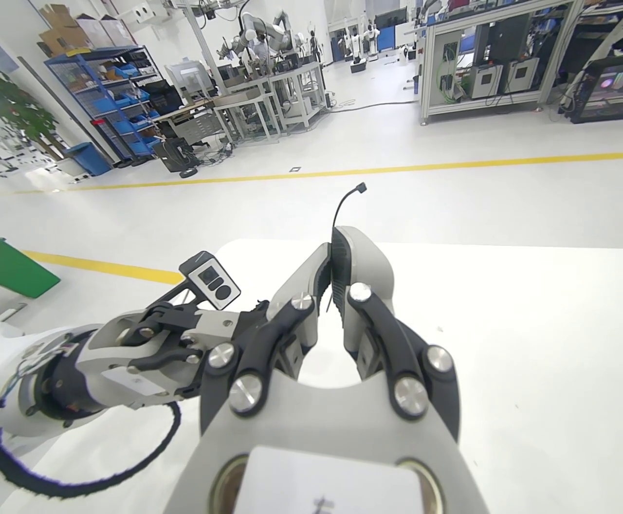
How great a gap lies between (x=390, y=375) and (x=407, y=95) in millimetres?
4759

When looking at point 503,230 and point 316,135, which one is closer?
point 503,230

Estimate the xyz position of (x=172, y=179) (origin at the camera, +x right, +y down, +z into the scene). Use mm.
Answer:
(-2356, -902, 3231)

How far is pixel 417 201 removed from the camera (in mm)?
1691

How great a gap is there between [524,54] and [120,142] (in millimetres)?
6253

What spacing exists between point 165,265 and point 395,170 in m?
2.18

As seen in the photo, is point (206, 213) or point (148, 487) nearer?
point (148, 487)

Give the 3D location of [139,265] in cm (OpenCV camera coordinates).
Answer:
(-159.6, 21.1, 181.3)

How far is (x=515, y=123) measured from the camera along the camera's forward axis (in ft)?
7.41

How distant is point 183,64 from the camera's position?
3.30 meters

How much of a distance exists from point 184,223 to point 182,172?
159.0cm

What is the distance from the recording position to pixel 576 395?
0.784 feet

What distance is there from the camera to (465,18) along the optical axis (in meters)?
2.09

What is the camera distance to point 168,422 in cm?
30.1

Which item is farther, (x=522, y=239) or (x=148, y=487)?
(x=522, y=239)

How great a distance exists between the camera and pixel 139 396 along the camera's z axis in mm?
159

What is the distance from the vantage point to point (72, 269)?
195.1 centimetres

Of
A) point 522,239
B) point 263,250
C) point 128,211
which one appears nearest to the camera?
point 263,250

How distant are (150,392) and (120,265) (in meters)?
2.40

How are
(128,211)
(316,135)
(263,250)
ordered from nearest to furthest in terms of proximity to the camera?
(263,250), (128,211), (316,135)

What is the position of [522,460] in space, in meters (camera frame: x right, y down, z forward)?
(0.190, 0.218, 0.213)

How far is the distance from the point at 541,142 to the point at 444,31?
1467 mm

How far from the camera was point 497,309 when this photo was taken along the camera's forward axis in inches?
12.72
